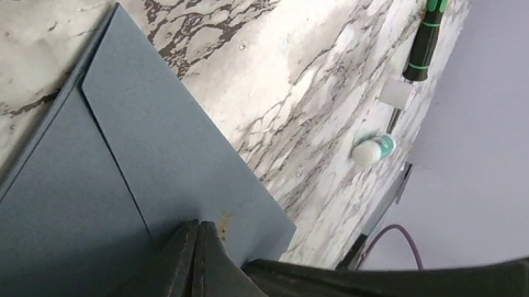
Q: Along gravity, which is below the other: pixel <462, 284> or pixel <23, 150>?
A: Pixel <23, 150> is lower.
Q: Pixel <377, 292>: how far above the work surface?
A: Its height is 63 mm.
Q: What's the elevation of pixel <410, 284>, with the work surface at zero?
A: Its height is 74 mm.
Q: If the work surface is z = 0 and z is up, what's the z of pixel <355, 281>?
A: Its height is 52 mm.
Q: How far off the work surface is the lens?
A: It's 67 mm up.
